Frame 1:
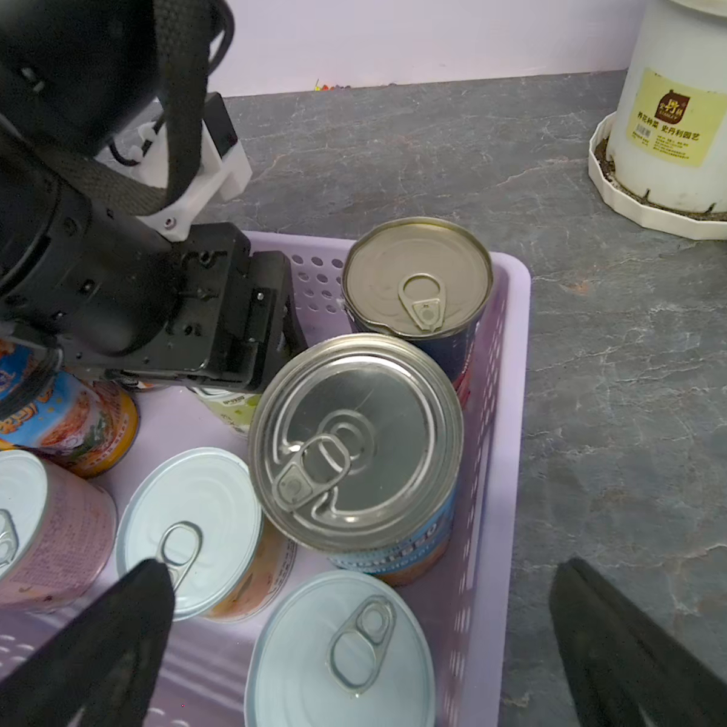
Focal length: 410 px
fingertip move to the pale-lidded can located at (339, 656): 1 cm left / 9 cm down / 3 cm forward.
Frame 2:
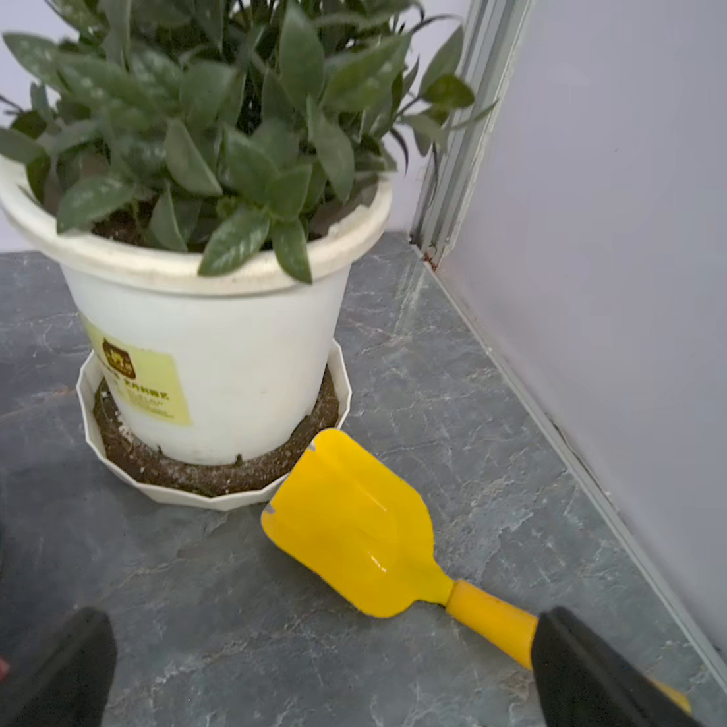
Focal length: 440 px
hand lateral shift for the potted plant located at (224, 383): 4 cm left.
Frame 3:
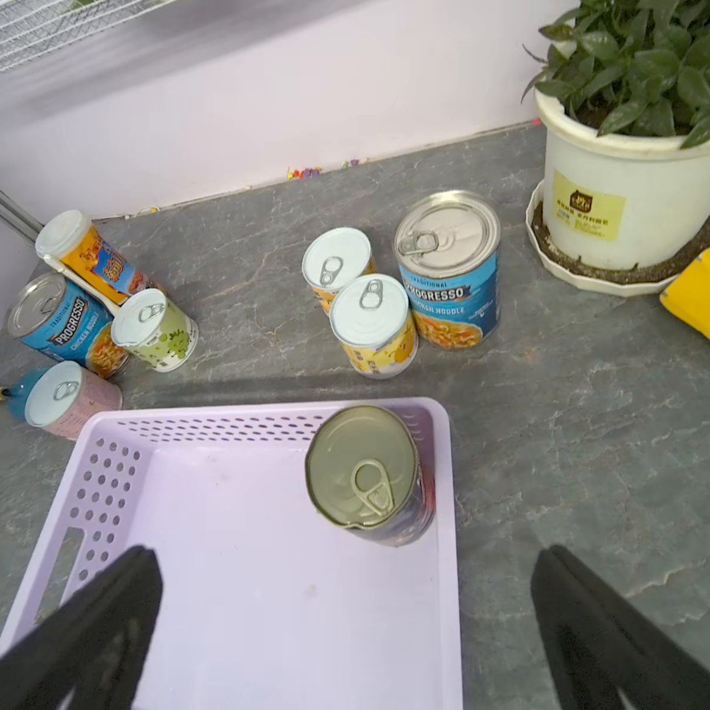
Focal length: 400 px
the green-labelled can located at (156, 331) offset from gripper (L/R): 21 cm left.
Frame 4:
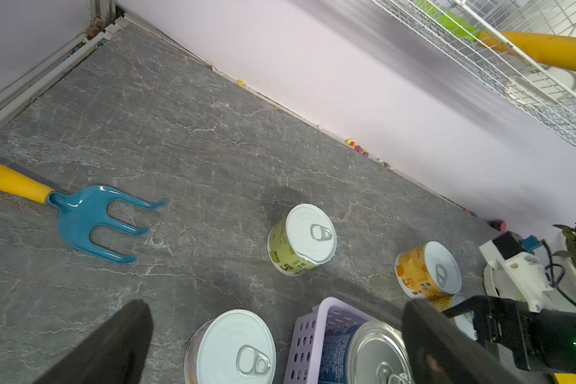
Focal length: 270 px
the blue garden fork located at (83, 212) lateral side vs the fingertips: Left.
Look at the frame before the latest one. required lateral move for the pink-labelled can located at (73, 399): Left.
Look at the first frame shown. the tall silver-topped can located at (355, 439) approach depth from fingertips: 7 cm.
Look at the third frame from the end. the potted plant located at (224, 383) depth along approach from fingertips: 12 cm.
